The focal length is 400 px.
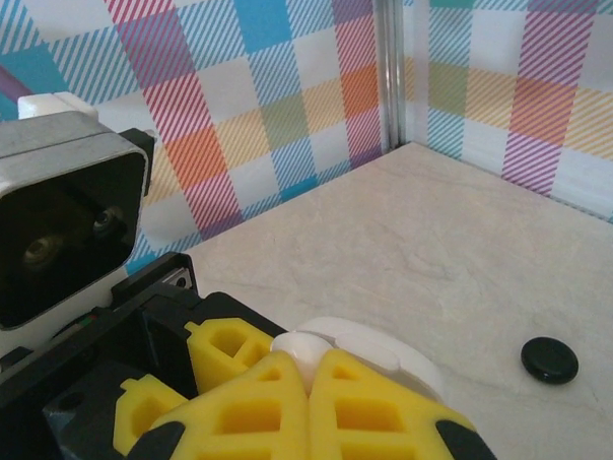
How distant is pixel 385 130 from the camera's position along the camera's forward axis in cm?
86.5

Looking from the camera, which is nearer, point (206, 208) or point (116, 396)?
point (116, 396)

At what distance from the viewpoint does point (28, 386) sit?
0.099 m

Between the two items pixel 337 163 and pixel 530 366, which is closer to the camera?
pixel 530 366

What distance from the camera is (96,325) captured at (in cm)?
11.9

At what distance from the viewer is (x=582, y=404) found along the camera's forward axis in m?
0.373

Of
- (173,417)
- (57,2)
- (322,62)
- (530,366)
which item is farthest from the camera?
(322,62)

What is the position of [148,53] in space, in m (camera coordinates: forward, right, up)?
(0.555, -0.223, 0.250)

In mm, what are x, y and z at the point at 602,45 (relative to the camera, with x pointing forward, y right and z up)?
(487, 362, 226)

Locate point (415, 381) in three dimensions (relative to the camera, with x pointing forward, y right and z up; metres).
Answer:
(0.094, 0.026, -0.036)

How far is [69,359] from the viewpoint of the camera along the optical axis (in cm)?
10.7

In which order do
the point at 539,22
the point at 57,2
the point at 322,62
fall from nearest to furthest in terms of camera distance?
the point at 57,2 < the point at 539,22 < the point at 322,62

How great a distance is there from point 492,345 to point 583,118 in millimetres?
343

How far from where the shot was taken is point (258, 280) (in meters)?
0.578

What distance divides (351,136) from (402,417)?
31.53 inches

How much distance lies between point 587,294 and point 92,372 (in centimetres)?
52.8

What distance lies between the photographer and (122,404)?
0.311 feet

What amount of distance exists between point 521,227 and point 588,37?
0.253 meters

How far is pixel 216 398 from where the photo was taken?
0.071 meters

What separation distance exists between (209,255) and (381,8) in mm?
534

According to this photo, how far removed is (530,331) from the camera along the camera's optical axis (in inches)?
17.34

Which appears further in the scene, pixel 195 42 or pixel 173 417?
pixel 195 42

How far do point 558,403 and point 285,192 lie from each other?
0.561 meters
